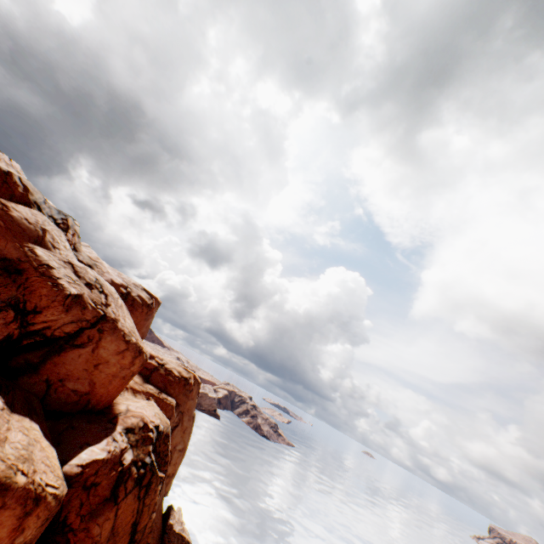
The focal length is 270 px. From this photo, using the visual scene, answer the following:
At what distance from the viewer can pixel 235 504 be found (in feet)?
189

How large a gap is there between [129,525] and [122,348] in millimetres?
16316

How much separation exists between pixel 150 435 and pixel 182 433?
927 inches

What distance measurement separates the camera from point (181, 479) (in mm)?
55562

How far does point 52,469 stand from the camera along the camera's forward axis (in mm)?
18438

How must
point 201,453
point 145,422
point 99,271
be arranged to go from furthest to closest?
point 201,453
point 99,271
point 145,422

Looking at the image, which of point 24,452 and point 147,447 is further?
point 147,447

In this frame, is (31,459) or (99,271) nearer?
(31,459)

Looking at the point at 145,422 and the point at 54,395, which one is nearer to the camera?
the point at 54,395

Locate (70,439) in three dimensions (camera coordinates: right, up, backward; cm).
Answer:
(-1780, -1473, -2398)

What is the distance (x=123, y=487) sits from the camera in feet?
80.0

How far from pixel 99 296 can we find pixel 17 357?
322 inches

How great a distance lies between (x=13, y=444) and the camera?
55.7ft

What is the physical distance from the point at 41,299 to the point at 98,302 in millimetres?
5567

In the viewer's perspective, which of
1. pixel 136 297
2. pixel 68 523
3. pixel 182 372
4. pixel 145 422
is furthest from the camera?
pixel 182 372

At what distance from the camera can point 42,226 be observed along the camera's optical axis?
2716cm

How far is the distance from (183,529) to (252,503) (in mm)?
27823

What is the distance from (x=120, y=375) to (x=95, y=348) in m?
4.36

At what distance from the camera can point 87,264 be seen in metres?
32.6

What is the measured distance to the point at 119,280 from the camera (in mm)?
37219

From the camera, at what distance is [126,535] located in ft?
83.0

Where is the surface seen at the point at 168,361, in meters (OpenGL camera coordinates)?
(-19.68, -17.09, -51.84)

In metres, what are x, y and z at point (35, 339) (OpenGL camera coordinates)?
(-20.41, -5.83, -23.45)
